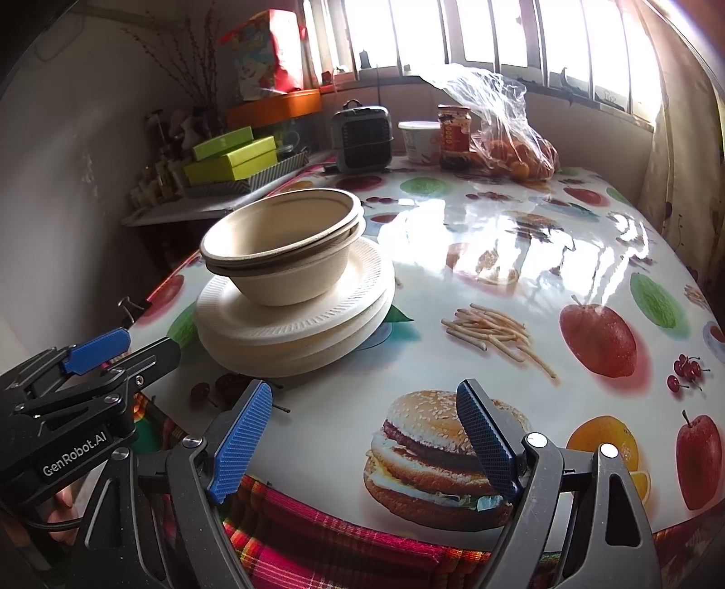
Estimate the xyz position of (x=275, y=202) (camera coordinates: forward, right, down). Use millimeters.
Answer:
(251, -84, -104)

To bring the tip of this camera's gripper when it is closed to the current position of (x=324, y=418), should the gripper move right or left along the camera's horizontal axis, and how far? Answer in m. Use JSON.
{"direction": "left", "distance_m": 0.024}

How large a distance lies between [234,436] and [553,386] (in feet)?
0.601

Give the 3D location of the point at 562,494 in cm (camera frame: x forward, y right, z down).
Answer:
(9.8, 11.1, 10.4)

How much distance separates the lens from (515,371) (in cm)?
16.4

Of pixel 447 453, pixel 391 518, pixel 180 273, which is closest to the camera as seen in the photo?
pixel 391 518

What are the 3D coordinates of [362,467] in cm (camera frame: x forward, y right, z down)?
(13.5, 0.0, 8.7)

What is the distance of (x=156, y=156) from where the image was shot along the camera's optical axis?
0.777 metres

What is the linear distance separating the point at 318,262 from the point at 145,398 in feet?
0.652

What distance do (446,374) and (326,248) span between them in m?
0.111

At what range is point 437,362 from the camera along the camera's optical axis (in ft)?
0.591

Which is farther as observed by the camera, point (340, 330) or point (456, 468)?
point (340, 330)

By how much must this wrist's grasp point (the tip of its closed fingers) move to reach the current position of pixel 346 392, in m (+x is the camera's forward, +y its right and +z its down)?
(0.043, -0.011, 0.017)

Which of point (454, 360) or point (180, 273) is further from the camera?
point (180, 273)

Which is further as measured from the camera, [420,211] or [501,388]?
[420,211]

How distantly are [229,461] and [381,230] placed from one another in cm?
29.3

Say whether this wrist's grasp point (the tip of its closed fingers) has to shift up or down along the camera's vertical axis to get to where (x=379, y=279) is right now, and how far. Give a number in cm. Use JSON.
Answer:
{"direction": "up", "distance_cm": 5.8}

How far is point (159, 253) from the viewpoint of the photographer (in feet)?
2.960

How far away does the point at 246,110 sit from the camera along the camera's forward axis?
0.618 metres

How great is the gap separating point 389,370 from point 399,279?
9.7 centimetres

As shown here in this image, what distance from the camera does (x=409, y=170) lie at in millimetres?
502

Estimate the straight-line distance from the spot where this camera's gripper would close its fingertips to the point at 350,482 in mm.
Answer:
57

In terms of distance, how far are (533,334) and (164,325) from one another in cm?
35.4

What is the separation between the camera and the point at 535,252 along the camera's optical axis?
257 mm

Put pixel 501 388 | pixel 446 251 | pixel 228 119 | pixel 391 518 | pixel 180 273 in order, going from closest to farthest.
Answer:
1. pixel 391 518
2. pixel 501 388
3. pixel 446 251
4. pixel 180 273
5. pixel 228 119

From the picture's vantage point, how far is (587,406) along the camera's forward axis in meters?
0.131

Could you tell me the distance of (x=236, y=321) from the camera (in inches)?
7.84
